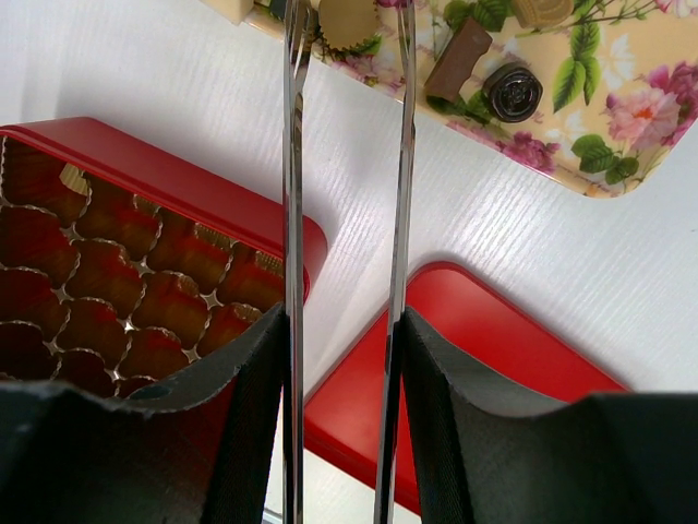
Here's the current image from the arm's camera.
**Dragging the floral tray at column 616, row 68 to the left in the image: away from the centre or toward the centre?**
toward the centre

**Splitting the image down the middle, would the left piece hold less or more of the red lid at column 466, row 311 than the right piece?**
less

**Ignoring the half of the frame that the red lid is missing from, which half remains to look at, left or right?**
right

